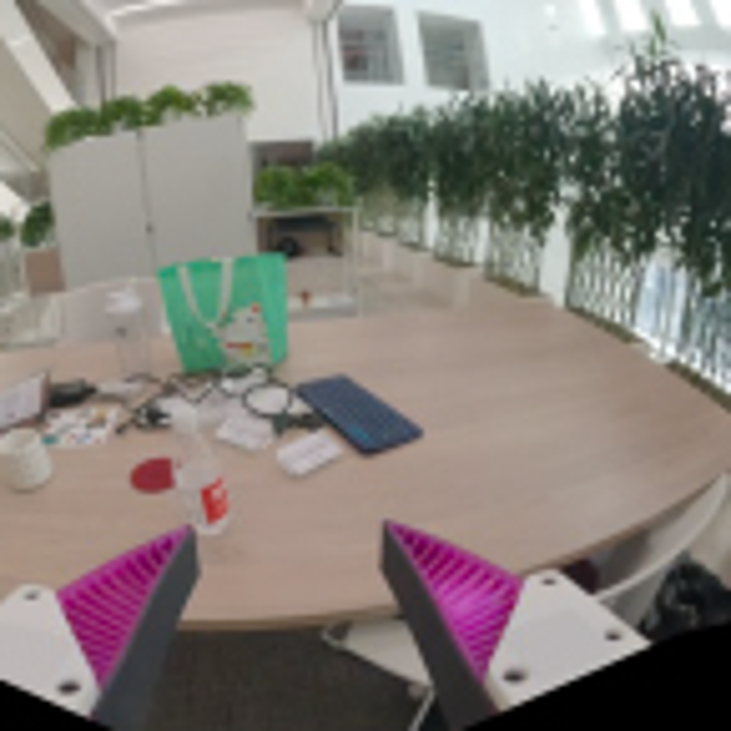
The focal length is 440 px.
1. I'd like to know which is nearer the camera: the wide wooden table at (481, 431) or point (456, 148).
the wide wooden table at (481, 431)
2. I'd like to know which is nearer the camera: point (274, 587) or point (153, 163).
point (274, 587)
3. I'd like to know which is nearer the camera: point (153, 310) or point (234, 219).
point (153, 310)
